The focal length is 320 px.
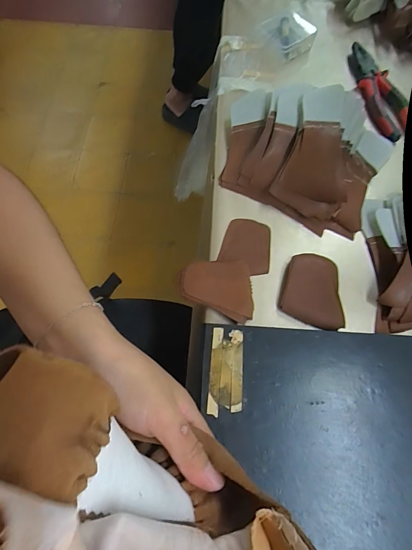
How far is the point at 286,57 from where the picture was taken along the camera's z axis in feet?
1.597

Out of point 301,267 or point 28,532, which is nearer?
point 28,532

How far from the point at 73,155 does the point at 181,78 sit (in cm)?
53.2

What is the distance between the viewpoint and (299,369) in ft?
1.012

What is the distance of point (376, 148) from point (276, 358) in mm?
315

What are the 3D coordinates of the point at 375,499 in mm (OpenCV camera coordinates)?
(147, 194, 273)

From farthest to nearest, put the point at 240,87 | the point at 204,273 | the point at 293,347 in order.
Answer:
the point at 240,87 → the point at 204,273 → the point at 293,347

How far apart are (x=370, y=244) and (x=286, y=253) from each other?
105 mm

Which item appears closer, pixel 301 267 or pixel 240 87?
pixel 301 267

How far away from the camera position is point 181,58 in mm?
1132

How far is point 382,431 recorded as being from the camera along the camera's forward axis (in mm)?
292

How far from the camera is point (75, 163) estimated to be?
4.263 feet

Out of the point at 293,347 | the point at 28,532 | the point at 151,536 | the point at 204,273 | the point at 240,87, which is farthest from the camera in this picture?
the point at 240,87

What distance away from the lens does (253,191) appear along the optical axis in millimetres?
403

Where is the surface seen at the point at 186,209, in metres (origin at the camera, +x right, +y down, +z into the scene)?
(-0.075, -0.255, 1.222)

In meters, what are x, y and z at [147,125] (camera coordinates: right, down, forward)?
(-0.256, -0.654, 1.377)

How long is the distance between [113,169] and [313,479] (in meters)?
1.261

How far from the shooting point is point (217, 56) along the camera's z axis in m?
0.516

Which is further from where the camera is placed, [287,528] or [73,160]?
[73,160]

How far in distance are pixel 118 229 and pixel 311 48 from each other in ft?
2.992

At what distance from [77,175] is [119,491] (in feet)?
4.292

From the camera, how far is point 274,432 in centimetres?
28.9

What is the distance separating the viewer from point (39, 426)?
0.111 metres
